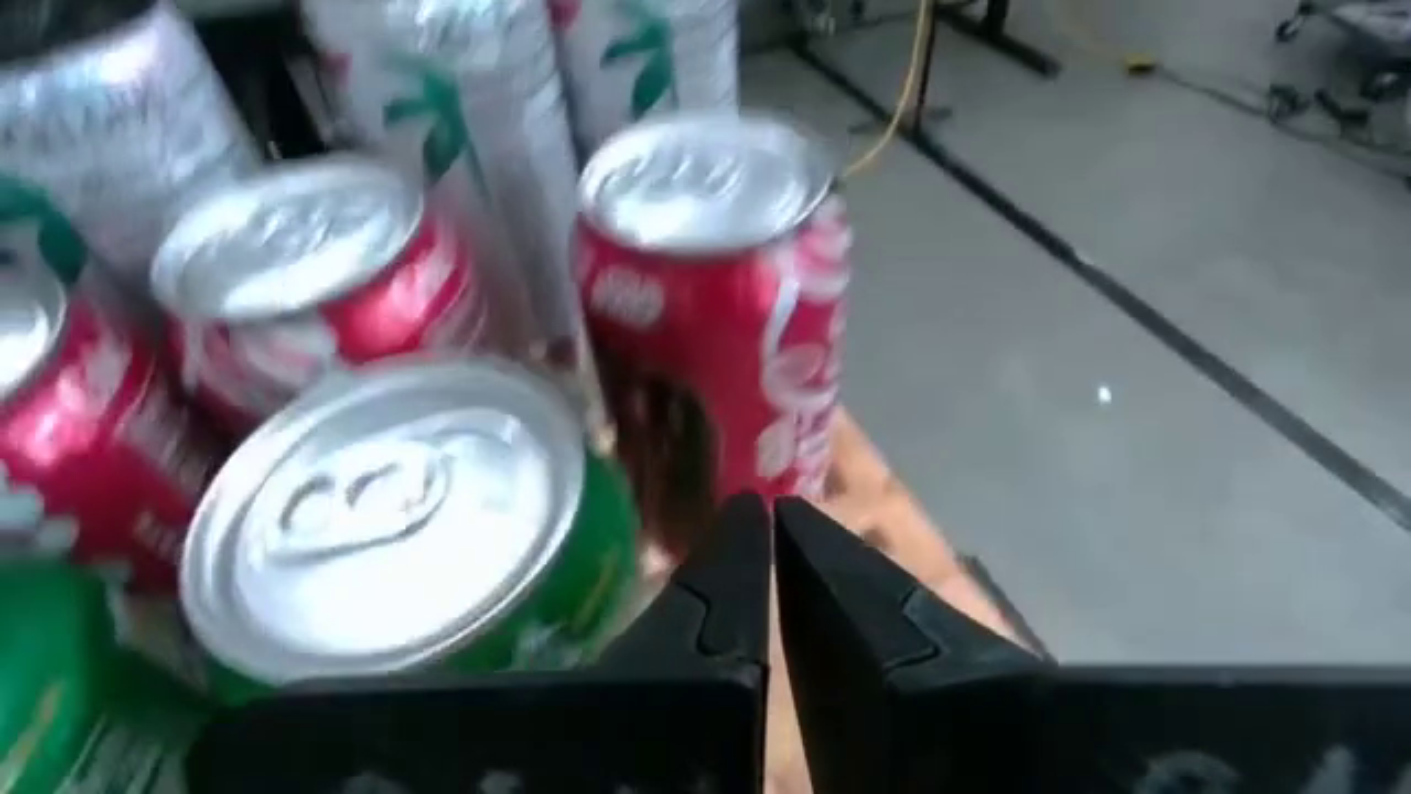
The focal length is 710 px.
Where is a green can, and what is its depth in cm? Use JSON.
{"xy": [100, 717], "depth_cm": 10.1}
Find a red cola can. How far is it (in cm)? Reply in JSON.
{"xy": [713, 223], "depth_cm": 14.3}
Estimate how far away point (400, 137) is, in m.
0.174
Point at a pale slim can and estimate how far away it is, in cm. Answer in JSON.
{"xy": [649, 51], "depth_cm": 19.0}
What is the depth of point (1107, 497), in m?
1.387
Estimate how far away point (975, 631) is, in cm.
6.4
